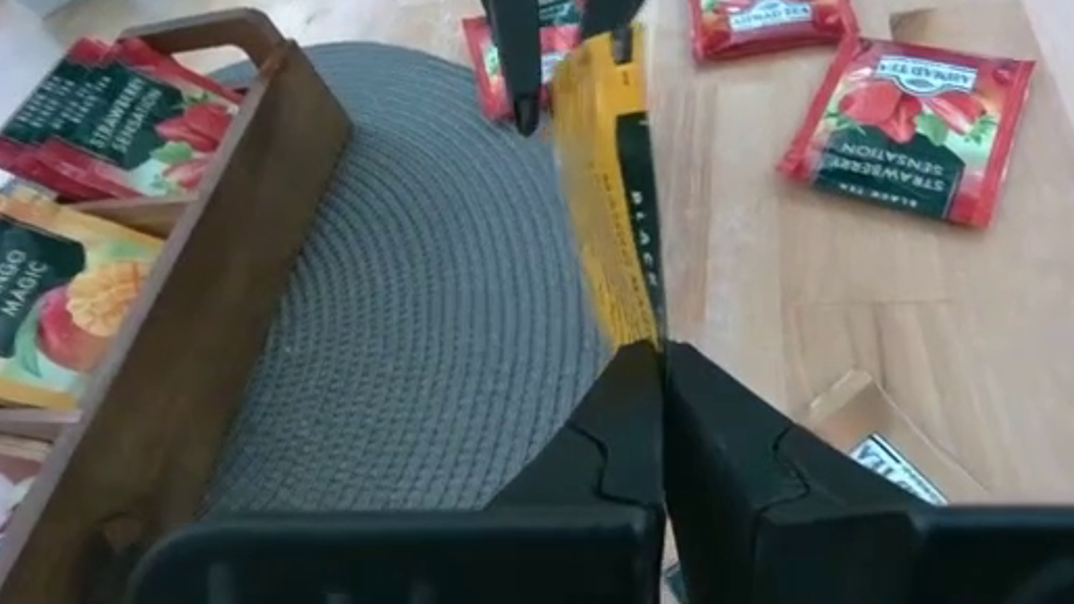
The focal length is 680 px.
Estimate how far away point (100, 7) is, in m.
0.46
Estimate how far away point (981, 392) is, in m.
0.18
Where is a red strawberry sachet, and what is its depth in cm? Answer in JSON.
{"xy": [902, 142], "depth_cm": 22.4}
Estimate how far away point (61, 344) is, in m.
0.21
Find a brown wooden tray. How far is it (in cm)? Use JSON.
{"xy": [119, 484], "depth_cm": 19.2}
